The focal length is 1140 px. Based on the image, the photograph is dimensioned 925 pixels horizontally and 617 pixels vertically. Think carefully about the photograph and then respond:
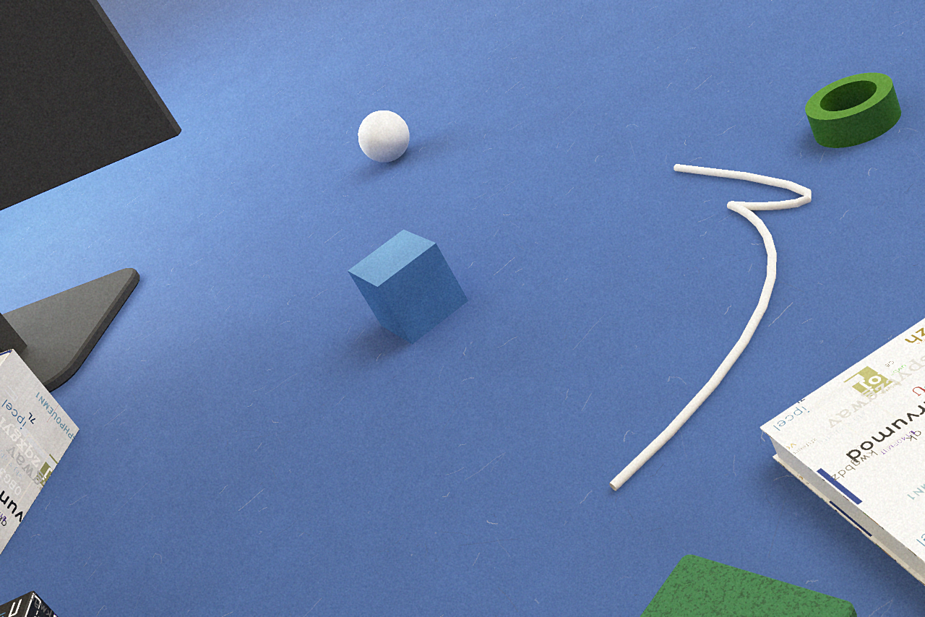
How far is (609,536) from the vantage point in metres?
0.48

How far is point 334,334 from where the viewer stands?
74.9 centimetres

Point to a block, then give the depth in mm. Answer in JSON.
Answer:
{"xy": [408, 285], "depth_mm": 679}

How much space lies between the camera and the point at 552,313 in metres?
0.65

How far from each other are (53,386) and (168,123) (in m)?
0.23

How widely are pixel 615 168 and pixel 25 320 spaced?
0.58 meters

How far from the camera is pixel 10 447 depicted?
746 millimetres

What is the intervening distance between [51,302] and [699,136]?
0.61 metres

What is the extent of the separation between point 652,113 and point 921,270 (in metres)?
0.31

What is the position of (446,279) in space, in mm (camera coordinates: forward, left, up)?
(691, 9, 17)

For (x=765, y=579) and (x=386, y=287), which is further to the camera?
(x=386, y=287)

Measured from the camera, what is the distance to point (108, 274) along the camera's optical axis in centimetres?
102.7

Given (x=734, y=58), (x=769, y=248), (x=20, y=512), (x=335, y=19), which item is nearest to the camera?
(x=769, y=248)

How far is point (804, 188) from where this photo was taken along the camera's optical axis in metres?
0.62

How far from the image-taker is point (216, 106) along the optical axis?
54.58 inches

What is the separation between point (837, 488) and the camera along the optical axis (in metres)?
0.42

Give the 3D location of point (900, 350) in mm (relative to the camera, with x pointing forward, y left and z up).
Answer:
(463, -178, -17)

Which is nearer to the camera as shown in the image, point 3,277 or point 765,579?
point 765,579
